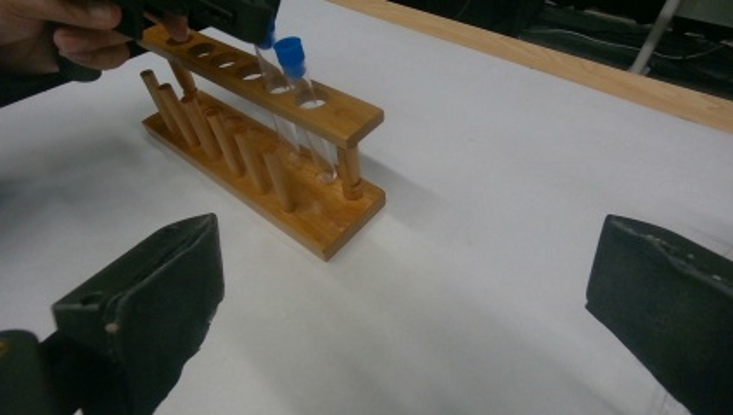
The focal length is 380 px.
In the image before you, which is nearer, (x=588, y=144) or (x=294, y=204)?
(x=294, y=204)

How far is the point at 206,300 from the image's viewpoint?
3.02 inches

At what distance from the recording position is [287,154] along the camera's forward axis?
30.9 centimetres

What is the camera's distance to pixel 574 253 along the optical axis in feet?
0.83

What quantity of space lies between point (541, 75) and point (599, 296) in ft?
1.25

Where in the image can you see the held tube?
(275, 78)

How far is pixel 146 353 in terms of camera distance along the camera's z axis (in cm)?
6.0

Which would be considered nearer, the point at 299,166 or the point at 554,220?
the point at 554,220

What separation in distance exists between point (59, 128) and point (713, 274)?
0.49 metres

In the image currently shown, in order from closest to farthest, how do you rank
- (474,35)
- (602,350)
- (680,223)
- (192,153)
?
(602,350) < (680,223) < (192,153) < (474,35)

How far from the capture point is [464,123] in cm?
35.2

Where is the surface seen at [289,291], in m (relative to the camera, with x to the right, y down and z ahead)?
(-0.050, 0.055, 0.244)

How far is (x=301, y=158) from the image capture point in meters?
0.31

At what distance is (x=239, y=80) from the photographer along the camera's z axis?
0.26m

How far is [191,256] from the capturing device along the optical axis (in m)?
0.07

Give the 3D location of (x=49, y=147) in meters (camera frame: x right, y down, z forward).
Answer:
(-0.303, -0.057, 0.357)

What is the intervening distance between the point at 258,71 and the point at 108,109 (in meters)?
0.23

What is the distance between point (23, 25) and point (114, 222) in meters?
0.14
